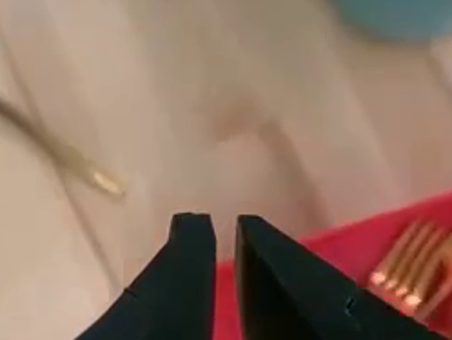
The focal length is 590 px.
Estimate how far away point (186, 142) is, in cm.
32.6
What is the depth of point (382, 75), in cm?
32.8
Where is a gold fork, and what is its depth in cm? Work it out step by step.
Location: (402, 279)
Edges: (391, 249), (434, 279)
Size in pixels = sqrt((434 - 391)^2 + (279 - 249)^2) = 52 px
Physical size ≈ 2.6 cm
Distance from the camera = focal length * physical size / size in pixels = 590 * 2.6 / 52 = 29.5 cm
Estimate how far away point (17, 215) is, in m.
0.322
